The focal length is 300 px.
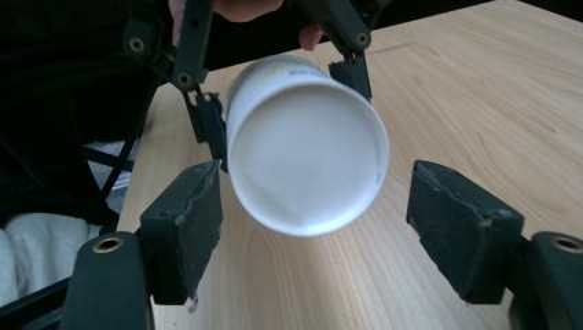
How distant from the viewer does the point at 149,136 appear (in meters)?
0.376

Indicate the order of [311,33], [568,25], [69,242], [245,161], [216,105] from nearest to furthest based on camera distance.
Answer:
[245,161]
[216,105]
[311,33]
[69,242]
[568,25]

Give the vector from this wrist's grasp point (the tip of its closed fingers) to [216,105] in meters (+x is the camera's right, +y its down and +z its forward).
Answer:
(-0.042, -0.033, 0.022)

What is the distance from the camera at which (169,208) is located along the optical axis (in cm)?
7.0

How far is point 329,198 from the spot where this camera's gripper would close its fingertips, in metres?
0.009

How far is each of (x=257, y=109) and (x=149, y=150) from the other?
0.998ft

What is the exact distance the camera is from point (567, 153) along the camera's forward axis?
0.824 ft

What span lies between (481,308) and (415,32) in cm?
41.1

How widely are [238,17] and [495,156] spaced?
24.2 cm

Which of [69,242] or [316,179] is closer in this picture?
[316,179]

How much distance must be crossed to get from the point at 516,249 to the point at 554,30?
1.591 ft

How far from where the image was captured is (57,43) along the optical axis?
0.299m

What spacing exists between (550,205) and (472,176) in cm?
5.4

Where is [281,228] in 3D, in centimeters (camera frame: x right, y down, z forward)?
(-0.3, 2.2, 10.5)

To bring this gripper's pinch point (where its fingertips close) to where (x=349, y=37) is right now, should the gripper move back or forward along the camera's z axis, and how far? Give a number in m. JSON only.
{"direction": "forward", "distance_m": 0.029}

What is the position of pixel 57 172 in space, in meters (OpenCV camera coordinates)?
(-0.317, 0.011, 0.402)

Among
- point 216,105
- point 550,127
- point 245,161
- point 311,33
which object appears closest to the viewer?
point 245,161

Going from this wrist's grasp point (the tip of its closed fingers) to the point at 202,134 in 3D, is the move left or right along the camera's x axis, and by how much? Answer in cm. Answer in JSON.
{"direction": "left", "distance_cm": 4.9}

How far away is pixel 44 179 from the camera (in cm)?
40.0

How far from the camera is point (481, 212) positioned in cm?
6.7

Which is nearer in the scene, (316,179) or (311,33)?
(316,179)

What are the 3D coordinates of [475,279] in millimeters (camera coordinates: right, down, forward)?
(44, 27, 70)

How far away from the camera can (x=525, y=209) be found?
0.220 m

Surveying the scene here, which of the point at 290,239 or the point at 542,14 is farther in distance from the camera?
the point at 542,14

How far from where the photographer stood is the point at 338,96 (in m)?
0.096

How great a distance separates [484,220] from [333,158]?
0.049 m

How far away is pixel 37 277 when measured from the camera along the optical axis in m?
0.253
